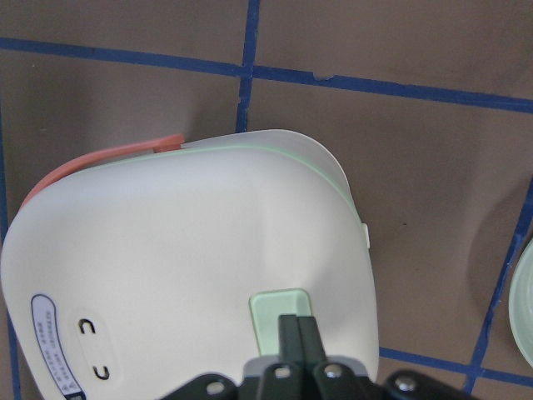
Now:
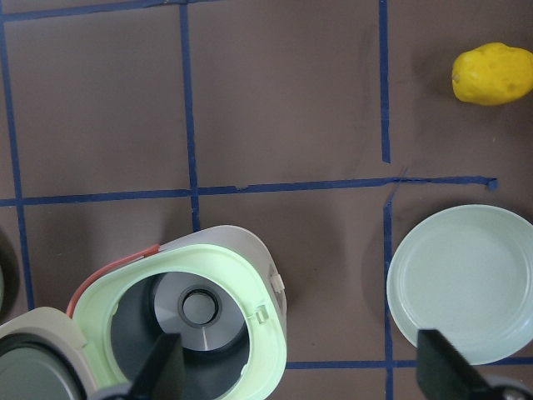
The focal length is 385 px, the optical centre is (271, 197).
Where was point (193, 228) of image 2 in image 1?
[237, 126]
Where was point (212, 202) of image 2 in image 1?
[272, 92]
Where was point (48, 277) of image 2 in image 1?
[26, 159]
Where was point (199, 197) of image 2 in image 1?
[254, 80]
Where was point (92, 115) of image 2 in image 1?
out of view
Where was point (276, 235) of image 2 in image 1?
[358, 161]
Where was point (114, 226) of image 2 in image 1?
[122, 102]
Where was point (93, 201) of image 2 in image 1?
[96, 58]
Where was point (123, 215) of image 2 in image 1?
[137, 88]
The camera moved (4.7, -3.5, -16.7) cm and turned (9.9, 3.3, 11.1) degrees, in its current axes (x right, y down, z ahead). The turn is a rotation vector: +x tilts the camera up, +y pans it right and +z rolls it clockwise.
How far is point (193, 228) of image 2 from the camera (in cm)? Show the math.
Match in image 1: (237, 126)
Lens distortion: small
Corrected for the turn = (237, 126) rotated by (-9.9, -3.3, -11.1) degrees = (209, 203)
Parallax in y = 203 - 228 = -25 px
Pixels from centre = 203 - 197 = 6 px
Depth = (focal length * move down - pixels from centre * move ahead) / parallax = (385 * (-3.5) - 6 * (-16.7)) / (-25) = (-1347.5 - (-100.2)) / (-25) = -1247.3 / (-25) = 49.9 cm
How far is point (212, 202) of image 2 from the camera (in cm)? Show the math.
Match in image 1: (272, 92)
Lens distortion: small
Corrected for the turn = (272, 92) rotated by (-9.9, -3.3, -11.1) degrees = (237, 164)
Parallax in y = 164 - 202 = -38 px
Pixels from centre = 164 - 197 = -33 px
Depth = (focal length * move down - pixels from centre * move ahead) / parallax = (385 * (-3.5) - (-33) * (-16.7)) / (-38) = (-1347.5 - 551.1) / (-38) = -1898.6 / (-38) = 50.0 cm
